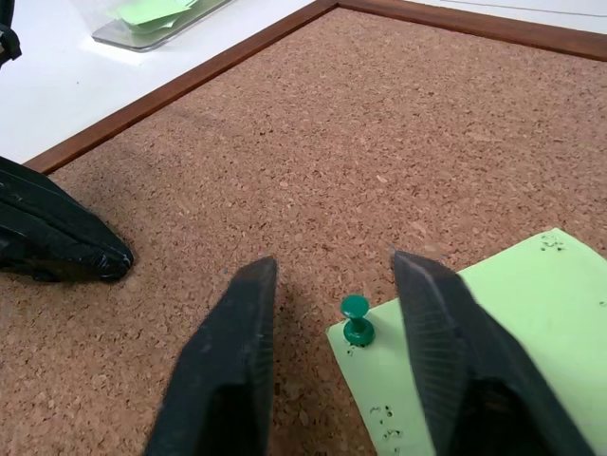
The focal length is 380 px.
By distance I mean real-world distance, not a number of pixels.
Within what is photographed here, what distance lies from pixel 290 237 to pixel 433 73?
4.28 inches

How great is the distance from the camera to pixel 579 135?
5.10 inches

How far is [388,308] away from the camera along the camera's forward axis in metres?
0.101

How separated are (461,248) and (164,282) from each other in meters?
0.093

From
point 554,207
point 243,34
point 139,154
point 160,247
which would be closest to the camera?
point 554,207

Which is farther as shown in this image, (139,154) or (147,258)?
(139,154)

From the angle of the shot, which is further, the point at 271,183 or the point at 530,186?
the point at 271,183

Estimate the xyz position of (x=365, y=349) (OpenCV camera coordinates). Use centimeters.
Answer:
(1.7, 3.0, 9.5)

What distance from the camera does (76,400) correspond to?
4.00 inches

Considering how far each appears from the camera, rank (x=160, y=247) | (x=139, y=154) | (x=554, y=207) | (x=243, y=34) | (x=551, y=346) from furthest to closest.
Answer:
(x=243, y=34)
(x=139, y=154)
(x=160, y=247)
(x=554, y=207)
(x=551, y=346)

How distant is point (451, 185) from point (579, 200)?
36mm

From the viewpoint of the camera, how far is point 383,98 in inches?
6.50

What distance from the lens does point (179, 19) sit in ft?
0.954

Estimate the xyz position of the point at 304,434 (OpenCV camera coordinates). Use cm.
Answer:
(0.1, 4.7, 8.6)

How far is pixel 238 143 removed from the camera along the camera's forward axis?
16.3cm

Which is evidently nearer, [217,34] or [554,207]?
[554,207]

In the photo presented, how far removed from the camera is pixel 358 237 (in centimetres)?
11.9

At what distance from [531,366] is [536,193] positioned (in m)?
0.075

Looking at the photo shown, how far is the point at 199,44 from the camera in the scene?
274mm

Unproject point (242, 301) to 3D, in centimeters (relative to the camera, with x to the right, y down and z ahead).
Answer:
(-1.2, 1.5, 7.7)

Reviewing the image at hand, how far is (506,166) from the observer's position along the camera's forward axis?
0.126 metres

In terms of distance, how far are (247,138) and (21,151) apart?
0.487ft

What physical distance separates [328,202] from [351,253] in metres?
0.023
